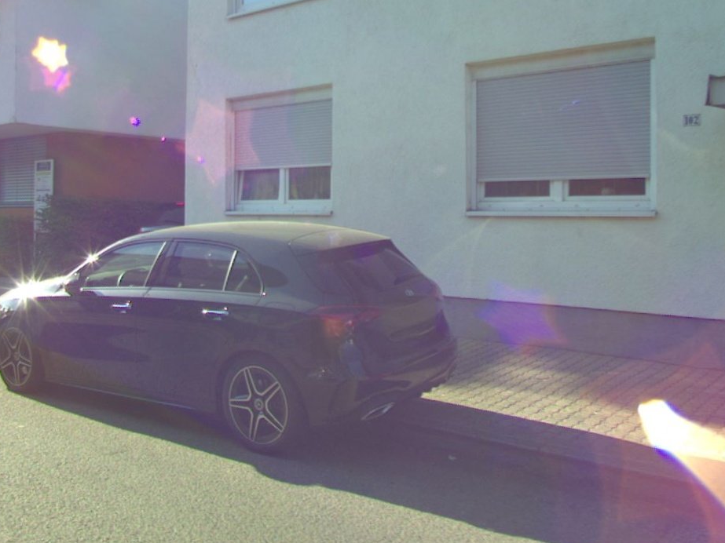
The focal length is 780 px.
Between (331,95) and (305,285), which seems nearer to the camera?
(305,285)

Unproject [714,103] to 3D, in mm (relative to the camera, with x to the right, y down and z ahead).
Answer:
(3058, -1451, 7210)

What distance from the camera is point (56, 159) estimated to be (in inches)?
630

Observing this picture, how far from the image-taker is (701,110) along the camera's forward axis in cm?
730

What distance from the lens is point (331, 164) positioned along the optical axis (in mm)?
9933

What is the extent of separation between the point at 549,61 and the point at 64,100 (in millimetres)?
10705

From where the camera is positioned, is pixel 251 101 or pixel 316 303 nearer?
pixel 316 303

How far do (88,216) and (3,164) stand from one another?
142 inches

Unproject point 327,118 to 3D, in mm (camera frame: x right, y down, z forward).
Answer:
(-466, -1901, 9893)

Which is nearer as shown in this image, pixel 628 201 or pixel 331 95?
pixel 628 201

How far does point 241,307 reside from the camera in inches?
247

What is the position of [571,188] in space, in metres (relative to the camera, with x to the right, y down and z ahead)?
(2.06, -0.83, 8.12)

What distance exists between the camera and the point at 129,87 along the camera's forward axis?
647 inches

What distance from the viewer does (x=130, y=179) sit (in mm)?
17376

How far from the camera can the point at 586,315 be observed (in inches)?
316

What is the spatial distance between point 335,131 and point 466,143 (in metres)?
1.84

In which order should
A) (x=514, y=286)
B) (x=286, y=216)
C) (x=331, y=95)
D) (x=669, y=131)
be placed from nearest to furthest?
(x=669, y=131) < (x=514, y=286) < (x=331, y=95) < (x=286, y=216)

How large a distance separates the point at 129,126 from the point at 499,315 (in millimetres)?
10837

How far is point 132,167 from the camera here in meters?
17.4

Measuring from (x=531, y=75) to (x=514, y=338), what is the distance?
8.74ft

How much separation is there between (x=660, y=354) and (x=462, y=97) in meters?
3.18

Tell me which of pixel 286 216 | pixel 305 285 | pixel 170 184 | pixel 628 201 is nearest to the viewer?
pixel 305 285

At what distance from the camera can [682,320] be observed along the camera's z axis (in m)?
7.50
